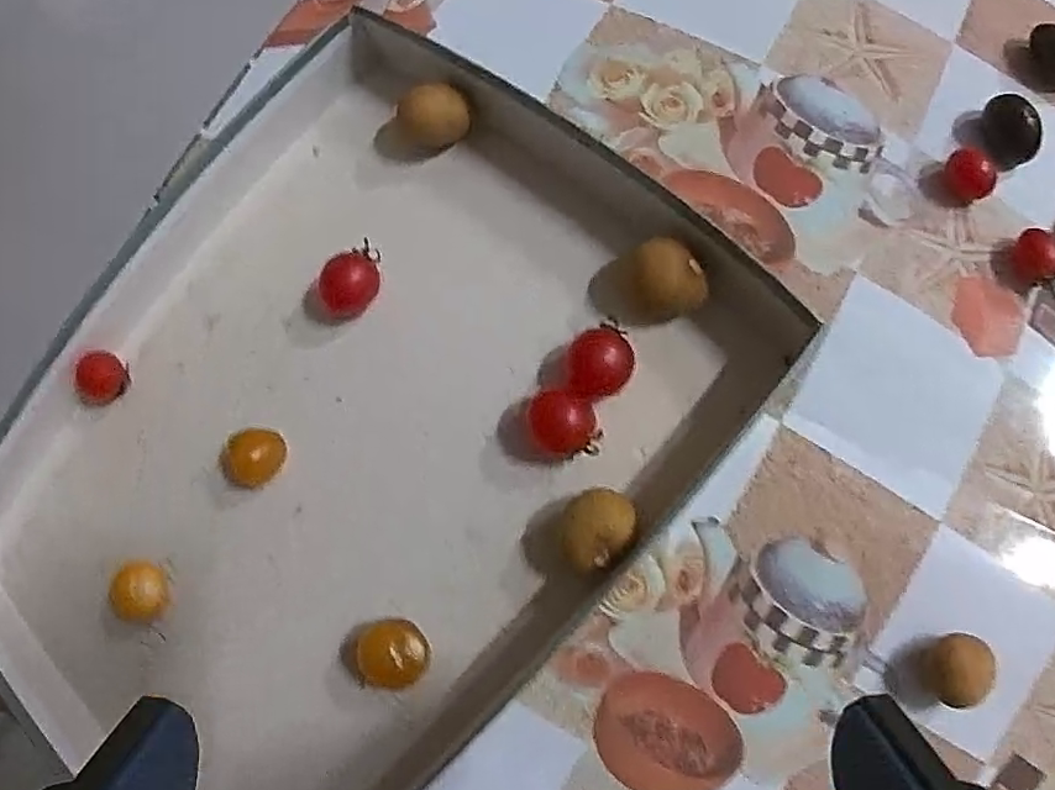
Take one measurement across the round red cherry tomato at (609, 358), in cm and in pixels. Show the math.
True size: about 2.3 cm
Edge pixels: (565, 378), (633, 348)
Size in the image = sqrt((633 - 565)^2 + (378 - 348)^2) = 74 px
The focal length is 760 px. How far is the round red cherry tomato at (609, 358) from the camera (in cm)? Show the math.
Depth = focal length * true size / size in the image = 760 * 2.3 / 74 = 23.6 cm
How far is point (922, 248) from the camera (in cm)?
23.9
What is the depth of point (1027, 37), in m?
0.234
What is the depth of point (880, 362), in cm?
24.0
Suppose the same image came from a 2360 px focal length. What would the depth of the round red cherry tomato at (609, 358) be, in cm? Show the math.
Depth = focal length * true size / size in the image = 2360 * 2.3 / 74 = 73.4 cm
